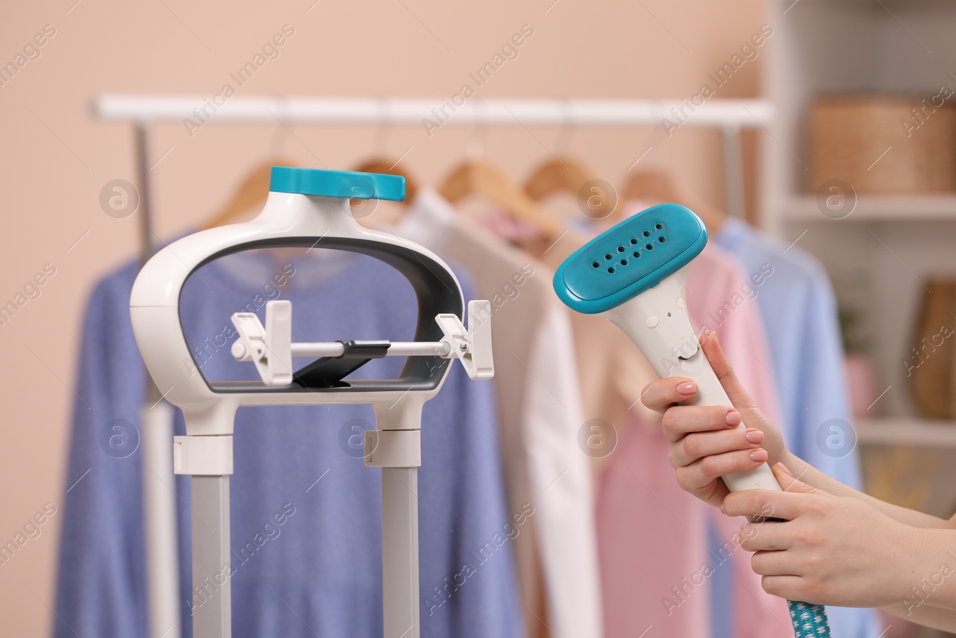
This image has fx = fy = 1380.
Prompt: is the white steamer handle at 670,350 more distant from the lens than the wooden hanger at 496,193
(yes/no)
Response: No.

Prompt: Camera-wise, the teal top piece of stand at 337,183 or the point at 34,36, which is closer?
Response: The teal top piece of stand at 337,183.

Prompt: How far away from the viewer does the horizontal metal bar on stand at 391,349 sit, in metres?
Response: 1.071 metres.

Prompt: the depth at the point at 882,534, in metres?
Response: 1.149 metres.

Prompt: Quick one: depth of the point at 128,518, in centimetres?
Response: 178.1 centimetres.

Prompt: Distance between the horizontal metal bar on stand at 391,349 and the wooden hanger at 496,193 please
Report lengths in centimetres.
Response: 101.9 centimetres.

